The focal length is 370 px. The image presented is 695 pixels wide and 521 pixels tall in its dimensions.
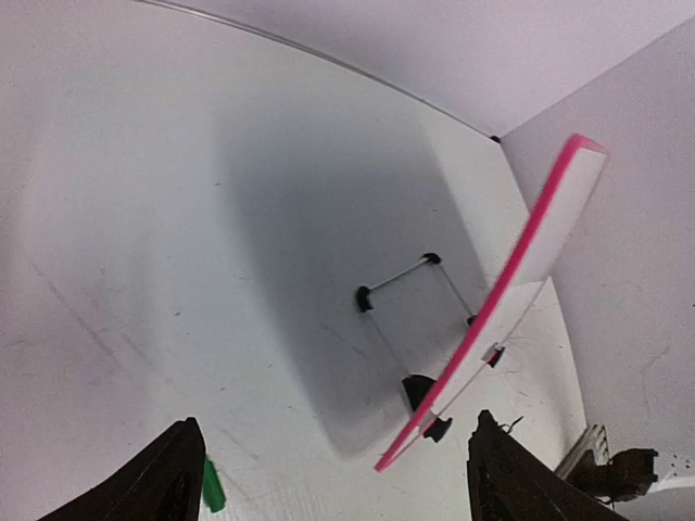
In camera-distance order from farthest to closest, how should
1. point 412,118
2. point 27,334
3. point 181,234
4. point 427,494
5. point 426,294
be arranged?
1. point 412,118
2. point 426,294
3. point 427,494
4. point 181,234
5. point 27,334

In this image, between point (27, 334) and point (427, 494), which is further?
point (427, 494)

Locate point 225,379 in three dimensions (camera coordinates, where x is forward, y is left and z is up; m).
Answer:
(0.254, 0.084, -0.093)

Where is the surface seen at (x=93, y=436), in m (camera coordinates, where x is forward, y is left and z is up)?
(0.182, 0.157, -0.118)

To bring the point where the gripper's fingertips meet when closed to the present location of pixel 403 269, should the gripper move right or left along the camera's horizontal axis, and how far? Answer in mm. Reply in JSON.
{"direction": "right", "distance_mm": 75}

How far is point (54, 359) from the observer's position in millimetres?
185

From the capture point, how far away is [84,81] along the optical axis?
0.861 feet

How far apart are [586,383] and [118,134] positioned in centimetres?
93.3

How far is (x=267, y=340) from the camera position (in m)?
0.288

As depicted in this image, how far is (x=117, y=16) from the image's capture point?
0.308 metres

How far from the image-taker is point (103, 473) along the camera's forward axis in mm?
175

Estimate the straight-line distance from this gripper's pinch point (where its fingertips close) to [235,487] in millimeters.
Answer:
190

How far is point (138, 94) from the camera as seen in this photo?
29.5 cm

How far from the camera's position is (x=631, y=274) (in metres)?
0.620

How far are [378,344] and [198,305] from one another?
0.590 feet

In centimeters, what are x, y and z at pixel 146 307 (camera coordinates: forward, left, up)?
(23.9, 13.8, -3.9)

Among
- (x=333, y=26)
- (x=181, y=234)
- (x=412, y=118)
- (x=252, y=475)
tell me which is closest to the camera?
(x=252, y=475)

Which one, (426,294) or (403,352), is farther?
(426,294)

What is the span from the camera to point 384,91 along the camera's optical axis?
575 mm

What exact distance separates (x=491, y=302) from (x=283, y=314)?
0.612ft

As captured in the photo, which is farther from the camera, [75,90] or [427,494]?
[427,494]

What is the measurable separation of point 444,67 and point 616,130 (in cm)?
44.6

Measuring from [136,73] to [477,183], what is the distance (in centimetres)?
58.1

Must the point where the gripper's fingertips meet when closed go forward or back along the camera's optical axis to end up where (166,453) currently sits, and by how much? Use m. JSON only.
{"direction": "back", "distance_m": 0.022}

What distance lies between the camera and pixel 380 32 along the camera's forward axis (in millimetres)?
514

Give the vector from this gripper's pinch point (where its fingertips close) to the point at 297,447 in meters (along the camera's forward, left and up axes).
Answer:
(0.171, 0.033, -0.102)

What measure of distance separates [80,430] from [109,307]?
0.287ft
